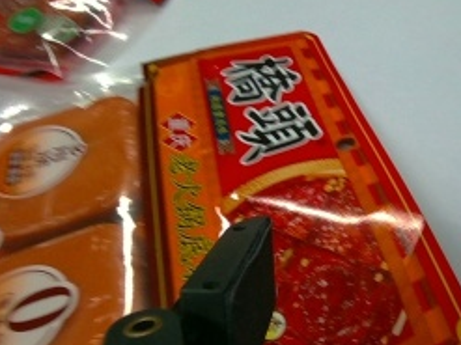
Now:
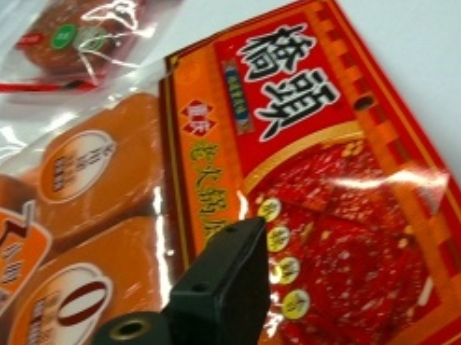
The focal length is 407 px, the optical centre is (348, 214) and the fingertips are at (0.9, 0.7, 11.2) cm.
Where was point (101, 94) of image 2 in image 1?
[66, 88]
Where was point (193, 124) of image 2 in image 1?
[173, 137]
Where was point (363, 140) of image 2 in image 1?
[344, 178]
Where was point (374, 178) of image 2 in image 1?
[354, 215]
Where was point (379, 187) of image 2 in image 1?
[359, 224]
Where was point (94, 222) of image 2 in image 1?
[55, 224]
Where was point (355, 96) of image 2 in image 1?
[338, 135]
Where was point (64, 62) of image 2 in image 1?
[22, 47]
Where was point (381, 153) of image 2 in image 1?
[362, 193]
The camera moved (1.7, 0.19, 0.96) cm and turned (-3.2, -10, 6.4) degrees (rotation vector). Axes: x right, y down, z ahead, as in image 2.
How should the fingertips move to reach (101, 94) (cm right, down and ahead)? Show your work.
In image 1: (66, 88)
Lens distortion: small
With the camera's turn undone = (66, 88) rotated by (3.2, 10, -6.4) degrees = (145, 103)
Parallax in x = 145 - 101 = 44 px
Pixels from centre = 145 - 348 = -203 px
Depth = (focal length × move right - pixels from centre × move ahead) / parallax = (407 × 1.7 - (-203) × 0.96) / 44 = (691.9 - (-194.88)) / 44 = 886.78 / 44 = 20.2 cm
Right of the camera = (x - centre x) × depth / focal length = (101 - 348) × 20.2 / 407 = -12.3 cm
Down from the camera = (y - centre y) × depth / focal length = (94 - 214) × 20.2 / 407 = -6.0 cm
From the fingertips = (right, down, depth) - fingertips = (-12.3, -6.0, 20.2) - (0.9, 0.7, 11.2) = (-13.2, -6.7, 9.0) cm
Between the fingers? no
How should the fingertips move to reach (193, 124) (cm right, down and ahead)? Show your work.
In image 1: (173, 137)
Lens distortion: small
With the camera's turn undone = (173, 137) rotated by (3.2, 10, -6.4) degrees = (242, 134)
Parallax in x = 242 - 193 = 49 px
Pixels from centre = 242 - 348 = -106 px
Depth = (focal length × move right - pixels from centre × move ahead) / parallax = (407 × 1.7 - (-106) × 0.96) / 49 = (691.9 - (-101.76)) / 49 = 793.66 / 49 = 16.2 cm
Right of the camera = (x - centre x) × depth / focal length = (193 - 348) × 16.2 / 407 = -6.2 cm
Down from the camera = (y - centre y) × depth / focal length = (124 - 214) × 16.2 / 407 = -3.6 cm
From the fingertips = (right, down, depth) - fingertips = (-6.2, -3.6, 16.2) - (0.9, 0.7, 11.2) = (-7.1, -4.3, 5.0) cm
Between the fingers? no
